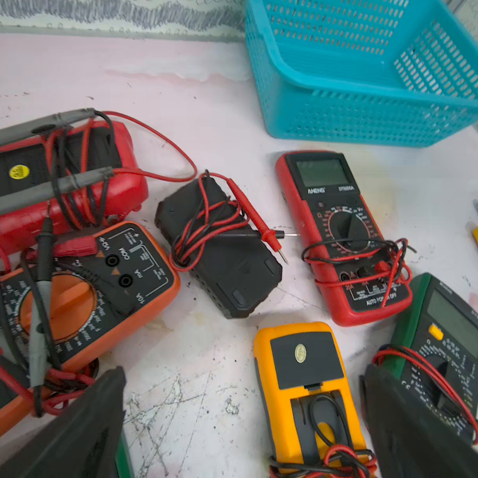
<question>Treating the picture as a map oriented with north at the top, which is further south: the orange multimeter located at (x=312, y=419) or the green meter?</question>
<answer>the orange multimeter</answer>
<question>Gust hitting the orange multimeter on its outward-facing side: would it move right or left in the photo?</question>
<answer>left</answer>
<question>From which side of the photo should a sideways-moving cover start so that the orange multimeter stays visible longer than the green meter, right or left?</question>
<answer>right</answer>
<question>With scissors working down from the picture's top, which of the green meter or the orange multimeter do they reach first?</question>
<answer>the green meter</answer>
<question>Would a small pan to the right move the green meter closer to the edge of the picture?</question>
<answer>no</answer>
